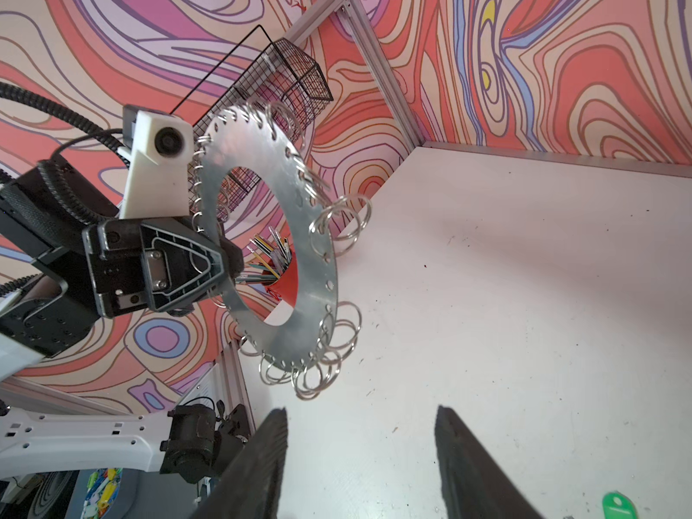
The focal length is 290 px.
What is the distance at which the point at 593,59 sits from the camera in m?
0.390

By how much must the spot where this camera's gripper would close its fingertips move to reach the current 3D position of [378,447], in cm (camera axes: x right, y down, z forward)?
(4.1, 19.6, 31.2)

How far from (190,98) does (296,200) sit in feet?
1.915

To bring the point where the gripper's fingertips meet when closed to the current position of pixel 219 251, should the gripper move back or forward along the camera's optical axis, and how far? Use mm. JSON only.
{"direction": "forward", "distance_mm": 103}

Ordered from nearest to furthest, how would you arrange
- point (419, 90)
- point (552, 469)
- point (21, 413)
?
point (552, 469), point (21, 413), point (419, 90)

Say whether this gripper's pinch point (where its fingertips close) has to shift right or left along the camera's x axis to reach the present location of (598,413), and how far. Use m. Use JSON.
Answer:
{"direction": "right", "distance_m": 0.258}

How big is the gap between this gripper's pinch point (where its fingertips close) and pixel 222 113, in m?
0.148

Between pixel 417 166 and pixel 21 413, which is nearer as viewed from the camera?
pixel 21 413

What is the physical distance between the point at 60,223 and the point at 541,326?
0.509 m

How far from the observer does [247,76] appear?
0.587m

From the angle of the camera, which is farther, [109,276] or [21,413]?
[21,413]

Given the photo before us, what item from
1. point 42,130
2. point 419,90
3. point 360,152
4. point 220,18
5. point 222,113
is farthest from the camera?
point 360,152

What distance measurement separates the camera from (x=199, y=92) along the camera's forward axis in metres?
0.574

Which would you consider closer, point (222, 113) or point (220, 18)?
point (222, 113)

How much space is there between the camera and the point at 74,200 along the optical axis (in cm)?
23.4

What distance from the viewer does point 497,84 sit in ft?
1.737

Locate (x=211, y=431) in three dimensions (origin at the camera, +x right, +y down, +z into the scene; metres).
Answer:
(-0.219, 0.263, 0.489)

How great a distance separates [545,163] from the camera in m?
0.511

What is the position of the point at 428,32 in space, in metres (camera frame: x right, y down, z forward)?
(0.165, -0.421, 0.568)

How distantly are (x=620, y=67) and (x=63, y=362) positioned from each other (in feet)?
3.567

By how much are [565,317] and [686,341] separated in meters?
0.103

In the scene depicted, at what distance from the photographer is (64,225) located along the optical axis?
243mm

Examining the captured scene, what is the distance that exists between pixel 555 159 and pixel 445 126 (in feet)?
0.950

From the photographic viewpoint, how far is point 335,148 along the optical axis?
2.478 ft

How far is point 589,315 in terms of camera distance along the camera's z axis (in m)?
0.342

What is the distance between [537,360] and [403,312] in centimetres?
21.4

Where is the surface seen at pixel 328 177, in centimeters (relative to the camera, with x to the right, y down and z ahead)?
(-4.4, -20.4, 77.3)
